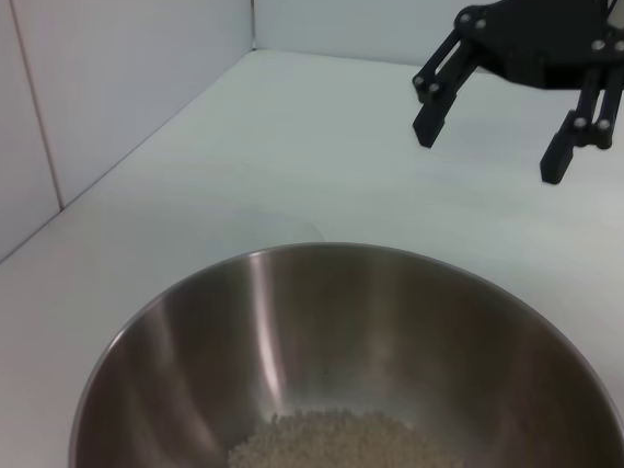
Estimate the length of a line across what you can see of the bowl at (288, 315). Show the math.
Physical size: about 20.9 cm
Edge pixels: (102, 355), (581, 355)
Size in the image = 581 - 102 = 479 px
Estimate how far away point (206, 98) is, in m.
0.737
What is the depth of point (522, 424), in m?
0.318
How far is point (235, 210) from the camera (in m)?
0.555
